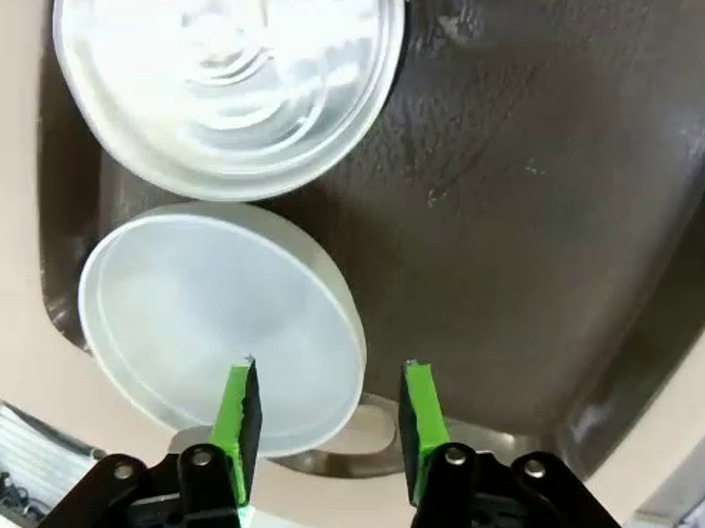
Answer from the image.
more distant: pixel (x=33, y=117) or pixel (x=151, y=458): pixel (x=151, y=458)
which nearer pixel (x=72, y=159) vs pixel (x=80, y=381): pixel (x=72, y=159)
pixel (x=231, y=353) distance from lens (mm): 210
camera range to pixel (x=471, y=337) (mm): 225
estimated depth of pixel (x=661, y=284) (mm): 196
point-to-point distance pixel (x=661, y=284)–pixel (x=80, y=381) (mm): 326
